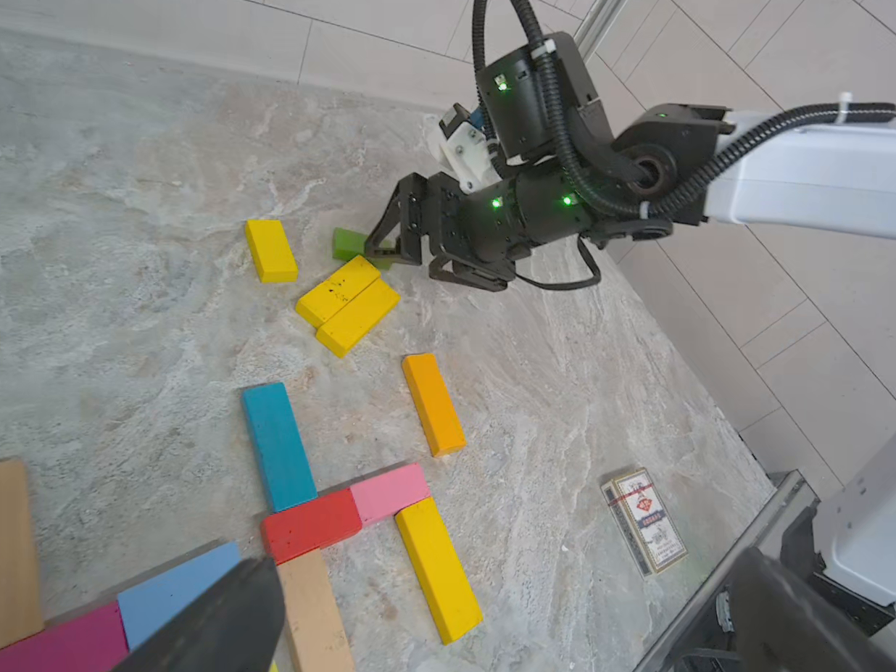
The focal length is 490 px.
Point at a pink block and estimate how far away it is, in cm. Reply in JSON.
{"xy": [395, 488], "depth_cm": 37.7}
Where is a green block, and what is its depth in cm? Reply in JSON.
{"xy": [347, 244], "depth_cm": 49.9}
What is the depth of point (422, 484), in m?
0.39
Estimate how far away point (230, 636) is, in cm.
7.7
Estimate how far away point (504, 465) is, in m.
0.46
